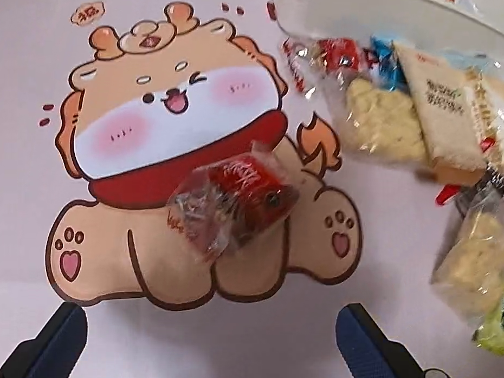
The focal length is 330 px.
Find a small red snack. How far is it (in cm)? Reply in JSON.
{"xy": [232, 200], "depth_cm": 17.8}
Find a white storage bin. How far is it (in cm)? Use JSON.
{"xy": [340, 2], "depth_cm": 20.8}
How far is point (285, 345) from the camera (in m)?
0.18
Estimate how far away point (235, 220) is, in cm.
17.8
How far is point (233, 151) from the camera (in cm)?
22.3
